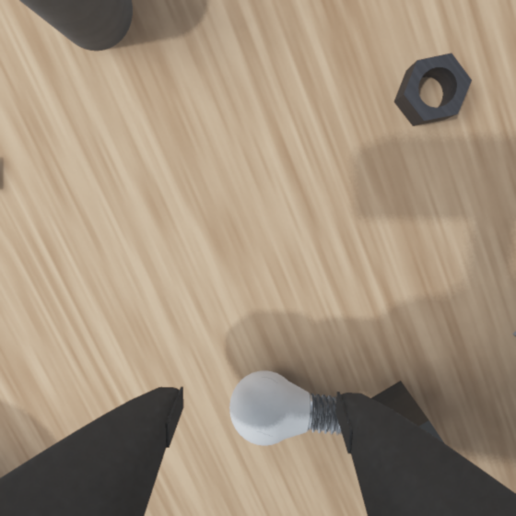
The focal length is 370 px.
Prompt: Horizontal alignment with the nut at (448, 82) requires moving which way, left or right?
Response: right

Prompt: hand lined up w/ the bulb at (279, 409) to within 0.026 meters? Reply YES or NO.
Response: YES

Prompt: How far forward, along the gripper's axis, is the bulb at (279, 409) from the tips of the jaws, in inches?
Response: 0.7

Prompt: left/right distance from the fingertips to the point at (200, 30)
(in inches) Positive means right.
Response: -0.9

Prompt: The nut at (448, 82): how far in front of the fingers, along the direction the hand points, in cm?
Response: 3.9

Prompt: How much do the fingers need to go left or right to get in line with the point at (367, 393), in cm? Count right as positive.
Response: 4.3

